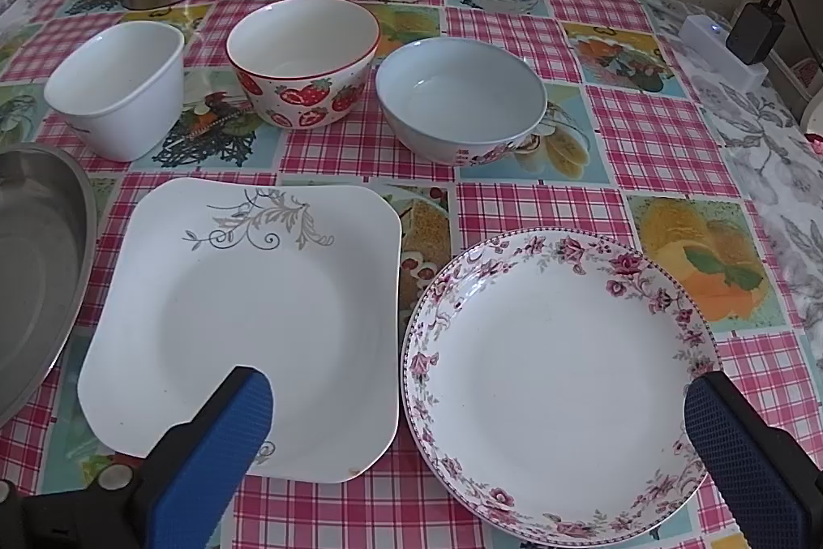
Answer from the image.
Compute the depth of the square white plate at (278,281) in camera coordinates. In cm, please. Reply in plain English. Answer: The square white plate at (278,281) lies at roughly 26.8 centimetres from the camera.
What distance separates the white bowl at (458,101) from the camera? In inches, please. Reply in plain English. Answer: Measured from the camera, the white bowl at (458,101) is 13.8 inches away.
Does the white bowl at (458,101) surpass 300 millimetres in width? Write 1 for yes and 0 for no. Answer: 0
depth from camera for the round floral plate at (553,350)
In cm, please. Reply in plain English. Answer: The round floral plate at (553,350) is at a depth of 27.4 centimetres.
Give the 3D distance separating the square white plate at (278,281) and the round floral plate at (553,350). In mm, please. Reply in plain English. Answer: A string stretched from the square white plate at (278,281) to the round floral plate at (553,350) would measure 161 millimetres.
